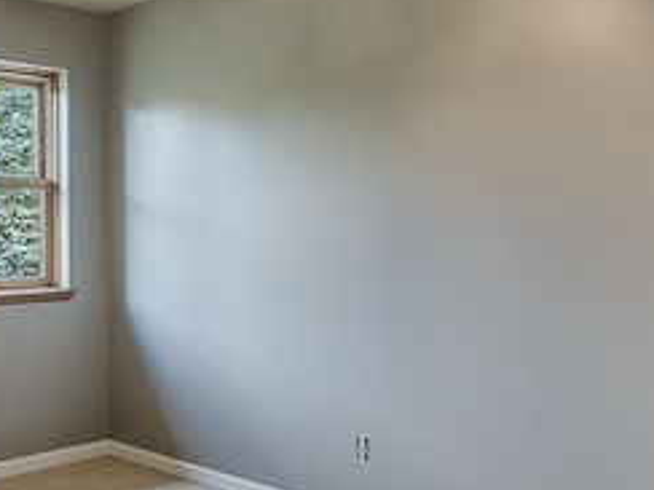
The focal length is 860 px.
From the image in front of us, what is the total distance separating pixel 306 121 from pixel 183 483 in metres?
1.96

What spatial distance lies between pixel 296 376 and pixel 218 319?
57cm

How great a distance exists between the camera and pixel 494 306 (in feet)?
11.0

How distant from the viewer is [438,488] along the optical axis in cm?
352

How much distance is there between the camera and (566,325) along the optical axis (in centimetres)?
318

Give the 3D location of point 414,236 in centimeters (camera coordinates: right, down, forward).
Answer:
(33, -4, 356)

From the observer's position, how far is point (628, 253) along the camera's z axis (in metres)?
3.04

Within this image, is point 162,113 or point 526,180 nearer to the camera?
point 526,180

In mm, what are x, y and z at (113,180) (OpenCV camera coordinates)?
(-1242, -375, 4870)

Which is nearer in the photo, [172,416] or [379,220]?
[379,220]

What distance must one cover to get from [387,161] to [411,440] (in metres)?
1.12

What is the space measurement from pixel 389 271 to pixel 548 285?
663mm

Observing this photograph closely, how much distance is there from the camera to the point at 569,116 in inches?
124

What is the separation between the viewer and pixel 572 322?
3.17 meters

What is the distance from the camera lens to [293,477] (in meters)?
4.02

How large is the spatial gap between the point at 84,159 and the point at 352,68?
1841mm

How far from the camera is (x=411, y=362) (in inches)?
141

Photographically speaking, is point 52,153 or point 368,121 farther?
point 52,153

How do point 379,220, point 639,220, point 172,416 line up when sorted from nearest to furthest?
1. point 639,220
2. point 379,220
3. point 172,416

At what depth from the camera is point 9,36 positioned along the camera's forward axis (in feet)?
14.3

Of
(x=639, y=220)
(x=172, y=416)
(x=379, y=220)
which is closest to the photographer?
(x=639, y=220)

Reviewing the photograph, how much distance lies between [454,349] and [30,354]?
2.33 m

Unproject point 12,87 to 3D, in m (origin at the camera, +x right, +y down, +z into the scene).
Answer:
(-1.75, -0.88, 4.57)
